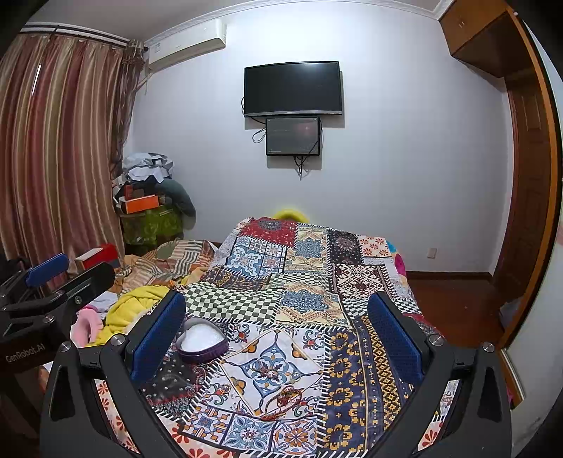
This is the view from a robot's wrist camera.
Question: Of pixel <231, 401> and pixel <201, 208>, is the latter farther from the camera? Reply YES or NO.
Answer: YES.

Question: Does pixel <323, 410> appear closer to the camera than pixel <317, 380> in this picture? Reply YES or NO.
Answer: YES.

Question: Next: pixel <208, 153> or pixel <261, 290>, which is closer to the camera?
Answer: Pixel <261, 290>.

Question: What's the z-distance of pixel <225, 242> from the camera?
Answer: 92.7 centimeters.

Question: how far is it pixel <261, 290> to pixel <225, 242>
Answer: 37.4 centimeters.

